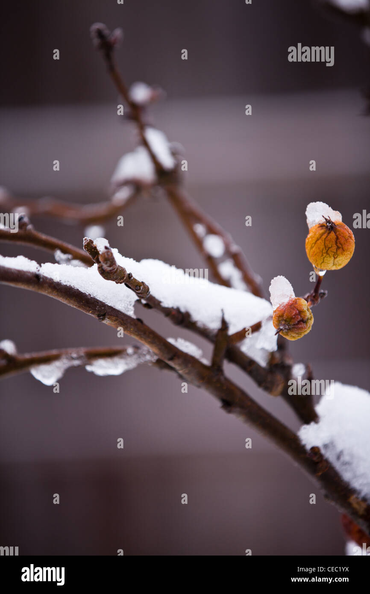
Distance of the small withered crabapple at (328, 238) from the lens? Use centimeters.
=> 11.7
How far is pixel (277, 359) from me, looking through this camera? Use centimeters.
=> 16.3
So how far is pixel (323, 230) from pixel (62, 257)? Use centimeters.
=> 7.6
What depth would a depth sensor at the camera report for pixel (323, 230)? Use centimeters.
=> 11.8
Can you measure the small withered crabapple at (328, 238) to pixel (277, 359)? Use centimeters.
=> 5.8
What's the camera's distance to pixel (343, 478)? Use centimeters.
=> 15.9
